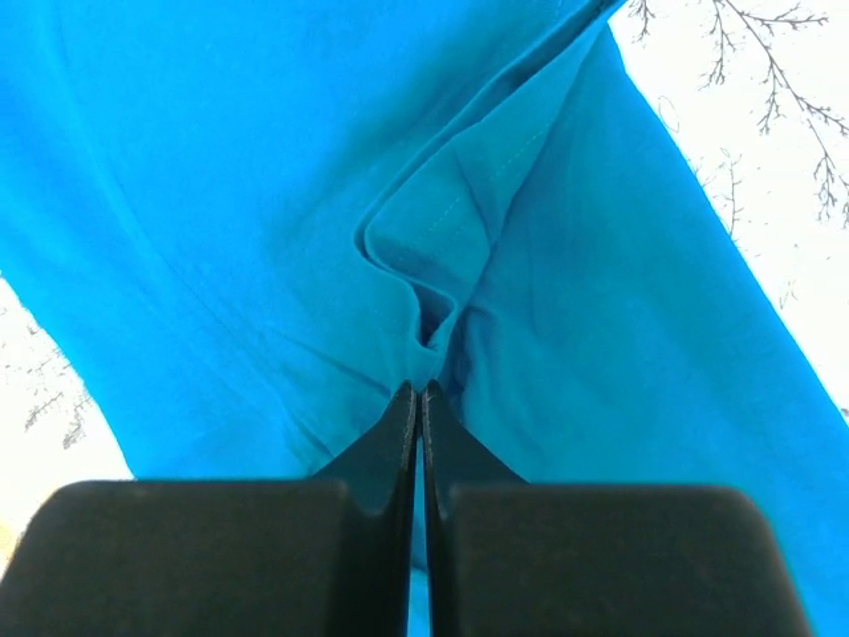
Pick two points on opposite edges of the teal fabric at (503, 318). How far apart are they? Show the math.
Physical size ≈ 24.7 cm
Opposite edges: (37, 318), (778, 318)
Size in pixels = 778 - 37 = 741 px
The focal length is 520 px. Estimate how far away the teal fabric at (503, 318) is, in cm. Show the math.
Depth = focal length * physical size / size in pixels = 520 * 24.7 / 741 = 17.3 cm
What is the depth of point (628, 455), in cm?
16.2
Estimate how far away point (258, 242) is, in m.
0.171
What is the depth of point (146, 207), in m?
0.176
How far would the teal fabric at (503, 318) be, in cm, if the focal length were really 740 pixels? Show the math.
Depth = focal length * physical size / size in pixels = 740 * 24.7 / 741 = 24.7 cm
